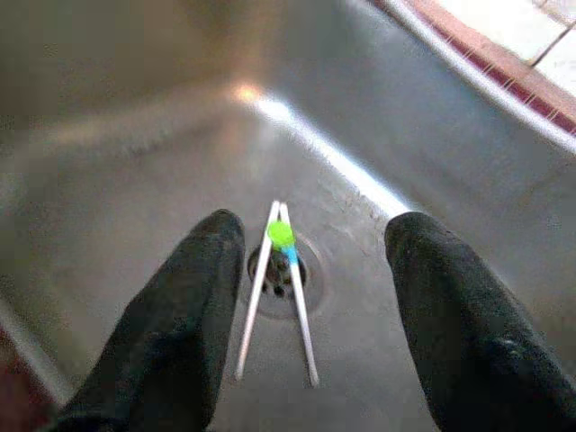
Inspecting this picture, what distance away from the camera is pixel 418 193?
340 mm

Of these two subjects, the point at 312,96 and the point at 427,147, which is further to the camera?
the point at 312,96

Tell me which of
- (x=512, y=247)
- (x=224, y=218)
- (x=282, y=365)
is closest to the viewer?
(x=224, y=218)

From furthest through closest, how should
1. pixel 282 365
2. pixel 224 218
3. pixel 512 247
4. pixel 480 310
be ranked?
pixel 512 247 > pixel 282 365 > pixel 224 218 > pixel 480 310

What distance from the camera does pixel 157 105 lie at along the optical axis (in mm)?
330

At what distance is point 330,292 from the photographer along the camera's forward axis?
310 mm

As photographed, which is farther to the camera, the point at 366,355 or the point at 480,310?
the point at 366,355

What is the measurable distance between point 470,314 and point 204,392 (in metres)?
0.049

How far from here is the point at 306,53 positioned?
0.342 metres

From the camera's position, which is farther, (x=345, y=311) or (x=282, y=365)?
(x=345, y=311)

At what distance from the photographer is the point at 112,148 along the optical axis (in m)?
0.304

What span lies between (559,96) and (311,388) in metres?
0.319

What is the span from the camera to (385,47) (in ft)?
0.987

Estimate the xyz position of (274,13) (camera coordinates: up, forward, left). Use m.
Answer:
(0.178, 0.324, 0.011)

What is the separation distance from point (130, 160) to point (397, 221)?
0.275 meters

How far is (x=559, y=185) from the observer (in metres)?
0.261

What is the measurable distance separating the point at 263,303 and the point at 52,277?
5.81 inches

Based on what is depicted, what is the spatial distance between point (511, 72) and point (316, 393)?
0.309 m

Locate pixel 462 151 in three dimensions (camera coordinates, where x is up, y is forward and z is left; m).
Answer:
(0.049, 0.297, -0.145)

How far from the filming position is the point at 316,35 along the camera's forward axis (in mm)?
329

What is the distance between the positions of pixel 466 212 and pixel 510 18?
172 mm

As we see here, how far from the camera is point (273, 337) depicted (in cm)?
27.0

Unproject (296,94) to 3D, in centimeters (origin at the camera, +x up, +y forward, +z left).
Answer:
(12.0, 37.0, -1.1)
